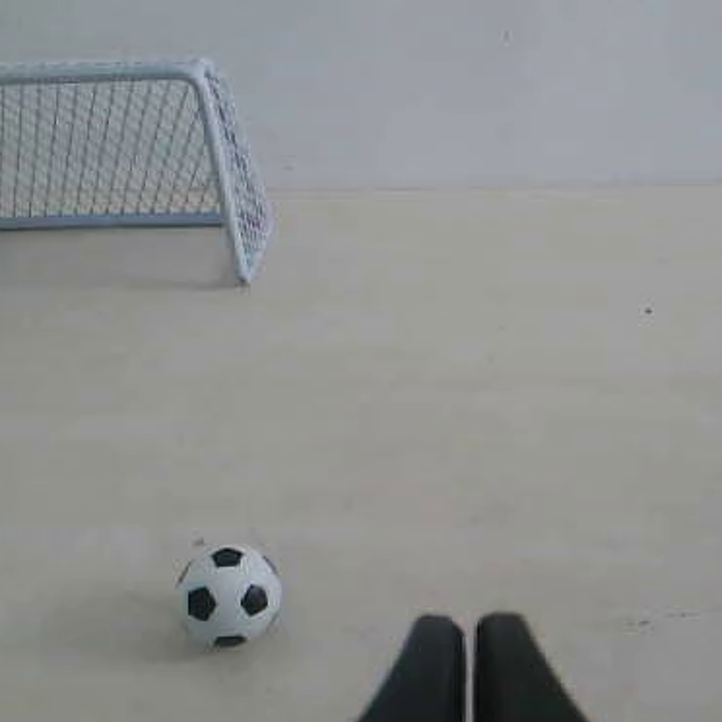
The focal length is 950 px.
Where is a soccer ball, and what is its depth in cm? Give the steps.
Position in the image: (228, 592)
Opposite edges: (229, 544), (229, 647)
Apparent size = 647 − 544 = 103 px
Real size ≈ 3.5 cm
Distance = focal length × real size / apparent size = 950 × 3.5 / 103 = 32.3 cm
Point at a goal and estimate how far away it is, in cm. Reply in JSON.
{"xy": [78, 165], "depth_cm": 66.4}
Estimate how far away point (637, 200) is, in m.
0.652
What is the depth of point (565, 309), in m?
0.534
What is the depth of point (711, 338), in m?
0.501
